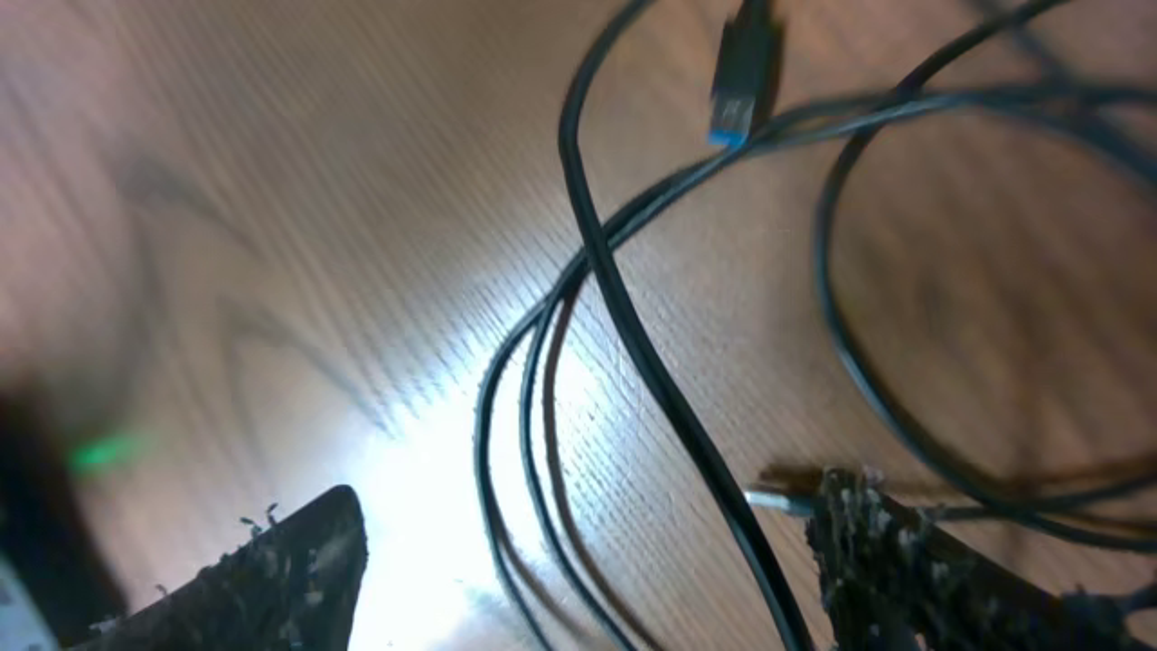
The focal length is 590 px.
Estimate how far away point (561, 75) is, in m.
0.215
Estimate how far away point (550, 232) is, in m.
0.221
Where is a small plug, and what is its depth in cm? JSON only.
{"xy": [745, 84], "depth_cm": 18.9}
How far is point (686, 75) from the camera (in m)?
0.202
